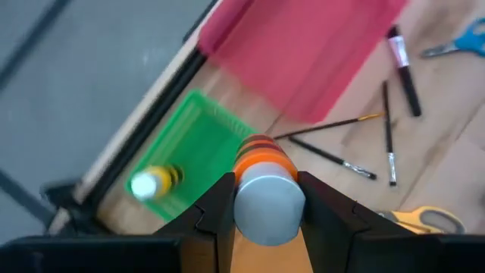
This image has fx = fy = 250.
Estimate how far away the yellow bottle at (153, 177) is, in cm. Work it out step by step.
Actual span ~ 3.7 cm
Endpoints: (149, 166), (162, 196)
Span in the image = sqrt((162 - 149)**2 + (196 - 166)**2) = 33 px
Distance = focal length * actual span / span in the image = 250 * 3.7 / 33 = 28.0 cm
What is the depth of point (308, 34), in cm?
36.3
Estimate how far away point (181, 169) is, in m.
0.35
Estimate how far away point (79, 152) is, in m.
1.24
